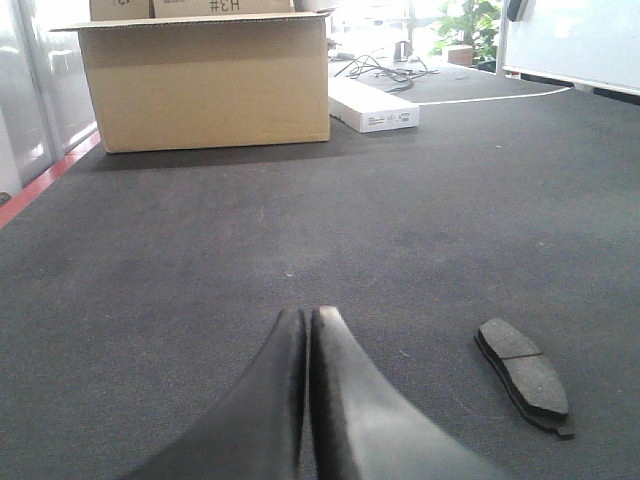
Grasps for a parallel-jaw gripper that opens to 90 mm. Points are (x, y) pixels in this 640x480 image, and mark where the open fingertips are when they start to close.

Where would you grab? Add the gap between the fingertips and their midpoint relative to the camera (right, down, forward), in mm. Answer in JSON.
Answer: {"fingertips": [[484, 374], [559, 366]], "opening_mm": 56, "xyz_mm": [155, 110, 361]}

